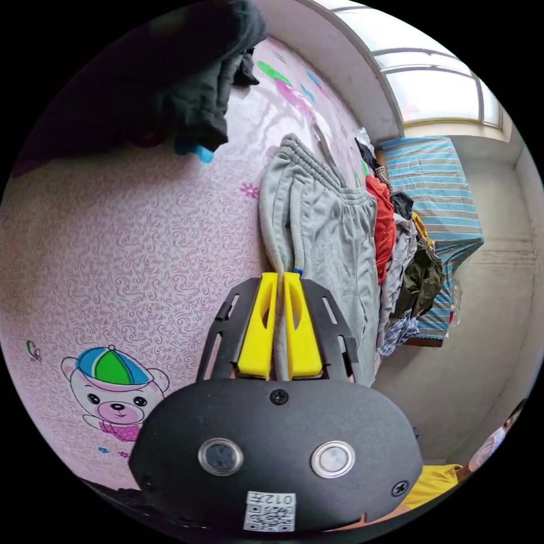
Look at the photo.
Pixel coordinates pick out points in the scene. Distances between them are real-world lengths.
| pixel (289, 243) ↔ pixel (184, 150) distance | 189 mm |
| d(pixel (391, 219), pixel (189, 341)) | 827 mm |
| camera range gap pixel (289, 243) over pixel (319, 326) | 156 mm |
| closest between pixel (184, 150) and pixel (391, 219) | pixel (184, 150) |
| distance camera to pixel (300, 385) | 51 mm |
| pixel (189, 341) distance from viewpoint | 143 mm |
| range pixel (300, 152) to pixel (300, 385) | 328 mm |
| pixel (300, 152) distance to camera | 236 mm |
